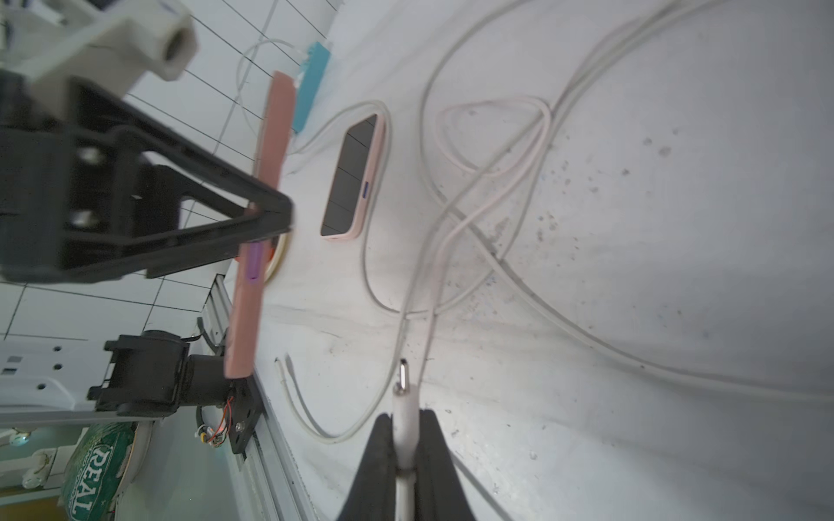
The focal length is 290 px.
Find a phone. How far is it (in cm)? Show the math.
Location: (352, 187)
Edge pixels: (338, 240), (369, 116)
Size in pixels = sqrt((369 - 338)^2 + (240 - 116)^2) = 128 px
True size: about 15.2 cm
Distance = focal length * true size / size in pixels = 290 * 15.2 / 128 = 34.4 cm
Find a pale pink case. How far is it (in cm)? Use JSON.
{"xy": [375, 153], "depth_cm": 33.9}
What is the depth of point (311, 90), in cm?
55.0
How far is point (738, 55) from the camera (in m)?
0.15
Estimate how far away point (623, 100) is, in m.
0.18
